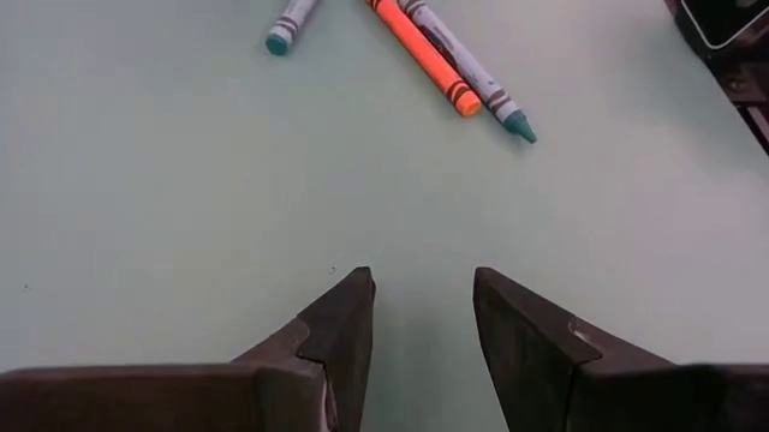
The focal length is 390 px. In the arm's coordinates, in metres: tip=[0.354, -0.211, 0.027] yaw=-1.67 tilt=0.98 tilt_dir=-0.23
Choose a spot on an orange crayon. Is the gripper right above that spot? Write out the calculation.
Orange crayon: pixel (465, 101)
Going straight down, the gripper lands at: (406, 316)
Error right in the picture ≈ 0.022 m
Error up in the picture ≈ 0.088 m
Picture right, in the arm's axes = (cos(yaw), sin(yaw)) = (cos(-1.67), sin(-1.67)) = (-0.099, -0.995)
Picture up, in the arm's axes = (-sin(yaw), cos(yaw)) = (0.995, -0.099)
Move = error right · picture right + error up · picture up = 0.022 · (-0.099, -0.995) + 0.088 · (0.995, -0.099) = (0.085, -0.031) m
Target = tip + move = (0.354, -0.211) + (0.085, -0.031) = (0.439, -0.242) m
Length of the move = √(0.085² + (-0.031)²) = 0.090 m
Lined up (within 0.02 m)? 0.090 ≥ 0.02, so no
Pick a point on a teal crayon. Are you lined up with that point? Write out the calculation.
Teal crayon: pixel (506, 109)
Going straight down, the gripper lands at: (406, 316)
Error right in the picture ≈ 0.041 m
Error up in the picture ≈ 0.085 m
Picture right, in the arm's axes = (cos(yaw), sin(yaw)) = (cos(-1.67), sin(-1.67)) = (-0.099, -0.995)
Picture up, in the arm's axes = (-sin(yaw), cos(yaw)) = (0.995, -0.099)
Move = error right · picture right + error up · picture up = 0.041 · (-0.099, -0.995) + 0.085 · (0.995, -0.099) = (0.081, -0.049) m
Target = tip + move = (0.354, -0.211) + (0.081, -0.049) = (0.435, -0.260) m
Length of the move = √(0.081² + (-0.049)²) = 0.095 m
Lined up (within 0.02 m)? 0.095 ≥ 0.02, so no
